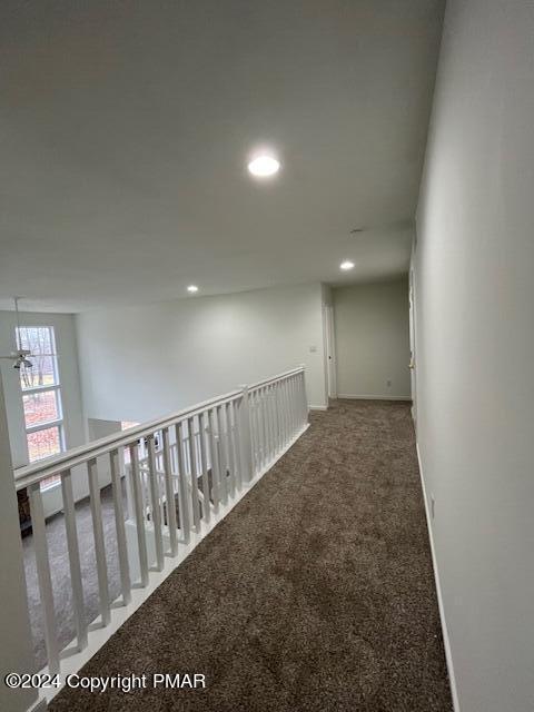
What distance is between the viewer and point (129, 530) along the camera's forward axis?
151 inches

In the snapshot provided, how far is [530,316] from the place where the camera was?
0.45m

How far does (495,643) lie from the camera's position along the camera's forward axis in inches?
24.8

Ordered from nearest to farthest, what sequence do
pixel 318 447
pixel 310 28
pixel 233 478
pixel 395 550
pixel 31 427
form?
pixel 310 28
pixel 395 550
pixel 233 478
pixel 318 447
pixel 31 427

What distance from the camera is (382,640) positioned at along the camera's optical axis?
1307 millimetres

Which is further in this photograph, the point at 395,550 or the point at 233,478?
the point at 233,478

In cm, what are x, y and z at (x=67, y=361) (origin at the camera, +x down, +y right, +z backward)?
(13, -513, -785)

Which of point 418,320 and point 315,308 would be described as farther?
point 315,308

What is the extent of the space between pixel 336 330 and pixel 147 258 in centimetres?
394

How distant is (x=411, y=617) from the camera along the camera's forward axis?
1.40 metres

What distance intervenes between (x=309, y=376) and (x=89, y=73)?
16.4ft

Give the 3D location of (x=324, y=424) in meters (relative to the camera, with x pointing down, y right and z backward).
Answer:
(1.01, 0.85, -4.52)

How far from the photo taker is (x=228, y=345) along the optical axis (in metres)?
6.46

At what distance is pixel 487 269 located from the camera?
2.10 ft

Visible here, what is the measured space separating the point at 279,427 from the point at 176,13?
130 inches

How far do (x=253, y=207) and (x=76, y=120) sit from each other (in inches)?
47.3

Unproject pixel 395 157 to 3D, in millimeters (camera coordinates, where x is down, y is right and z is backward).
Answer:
(-1138, 736, -1751)

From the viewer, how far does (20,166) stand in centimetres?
164

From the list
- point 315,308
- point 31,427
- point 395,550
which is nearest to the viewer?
point 395,550

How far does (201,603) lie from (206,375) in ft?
17.7

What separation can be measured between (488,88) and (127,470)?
141 inches

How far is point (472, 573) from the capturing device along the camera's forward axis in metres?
0.83

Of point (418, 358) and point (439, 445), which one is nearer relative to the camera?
point (439, 445)
